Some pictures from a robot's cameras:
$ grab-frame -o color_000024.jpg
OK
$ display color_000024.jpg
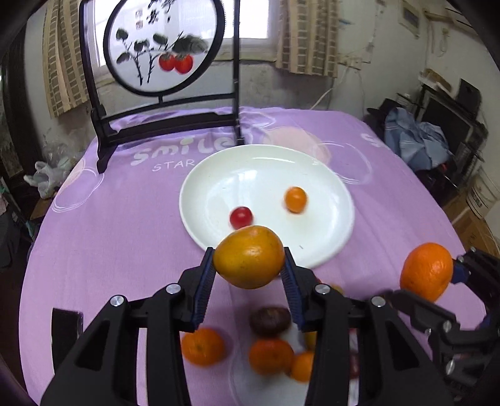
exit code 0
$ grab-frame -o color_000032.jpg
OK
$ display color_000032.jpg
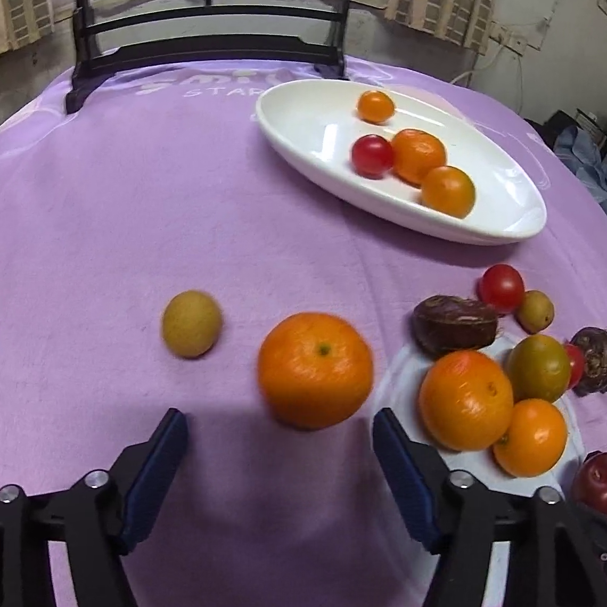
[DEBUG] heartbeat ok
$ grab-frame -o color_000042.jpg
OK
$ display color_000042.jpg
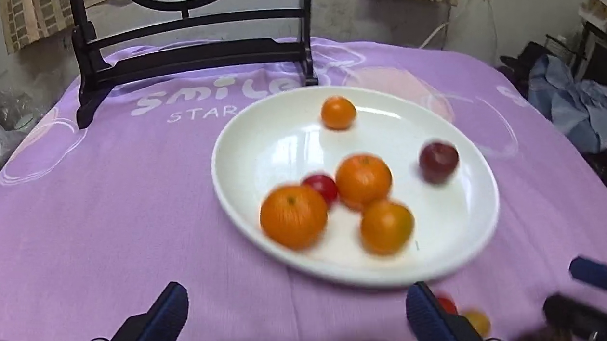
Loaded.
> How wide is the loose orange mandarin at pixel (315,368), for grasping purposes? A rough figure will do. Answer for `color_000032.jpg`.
From the image, the width of the loose orange mandarin at pixel (315,368) is estimated at 4 centimetres.
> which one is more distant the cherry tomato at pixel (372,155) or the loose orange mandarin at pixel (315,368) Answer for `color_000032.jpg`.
As for the cherry tomato at pixel (372,155) and the loose orange mandarin at pixel (315,368), the farther away is the cherry tomato.
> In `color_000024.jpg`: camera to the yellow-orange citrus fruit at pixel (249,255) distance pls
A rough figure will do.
The camera is separated from the yellow-orange citrus fruit at pixel (249,255) by 9 centimetres.
